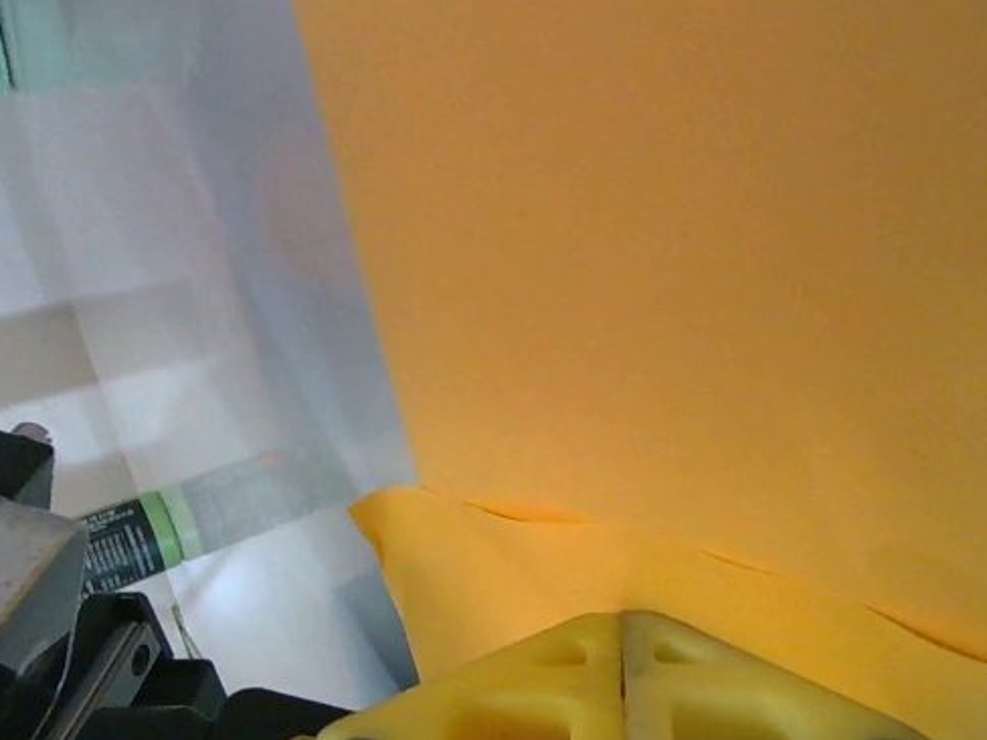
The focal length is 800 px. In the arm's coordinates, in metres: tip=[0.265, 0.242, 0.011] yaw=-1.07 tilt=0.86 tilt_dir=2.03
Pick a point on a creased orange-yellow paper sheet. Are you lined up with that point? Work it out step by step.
Creased orange-yellow paper sheet: pixel (781, 213)
Spot straight below the gripper: (653, 635)
Gap right in the image ~ 0.014 m
Gap up in the image ~ 0.055 m
Image right, in the arm's axes = (cos(yaw), sin(yaw)) = (cos(-1.07), sin(-1.07)) = (0.480, -0.877)
Image up, in the arm's axes = (-sin(yaw), cos(yaw)) = (0.877, 0.480)
Move = gap right * image right + gap up * image up = 0.014 * (0.480, -0.877) + 0.055 * (0.877, 0.480) = (0.055, 0.014) m
New position = tip + move = (0.265, 0.242) + (0.055, 0.014) = (0.320, 0.256) m
Length of the move = sqrt(0.055**2 + 0.014**2) = 0.057 m
Lined up (within 0.02 m)? 0.057 >= 0.02, so no
